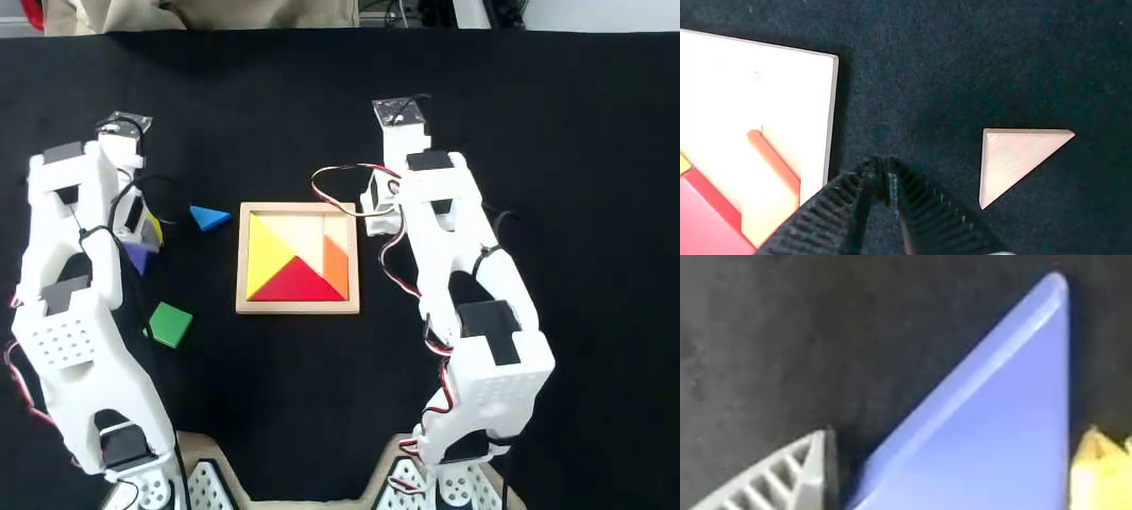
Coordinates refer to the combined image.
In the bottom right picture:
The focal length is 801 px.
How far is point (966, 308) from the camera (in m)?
0.10
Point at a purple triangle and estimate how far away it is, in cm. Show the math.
Position in the image: (986, 487)
Endpoints: (859, 481), (1065, 481)
Apparent size = 1065 − 859 = 206 px
True size ≈ 2.7 cm
Depth = focal length × true size ÷ apparent size = 801 × 2.7 ÷ 206 = 10.5 cm
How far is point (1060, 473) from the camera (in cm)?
10.2
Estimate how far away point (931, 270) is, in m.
0.10
